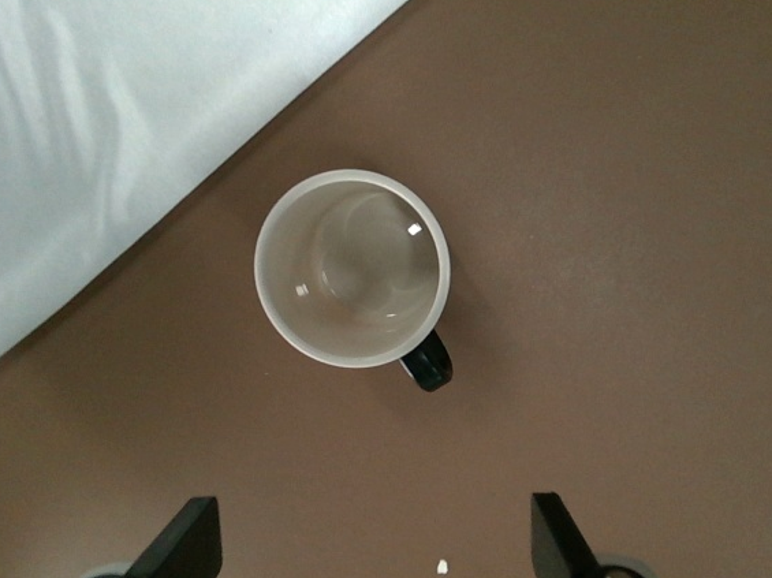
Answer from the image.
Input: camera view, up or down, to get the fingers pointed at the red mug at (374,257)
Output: There isn't a red mug in this view.
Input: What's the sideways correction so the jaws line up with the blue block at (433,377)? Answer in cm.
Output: I don't see the blue block anywhere in the frame.
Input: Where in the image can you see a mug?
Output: (354,267)
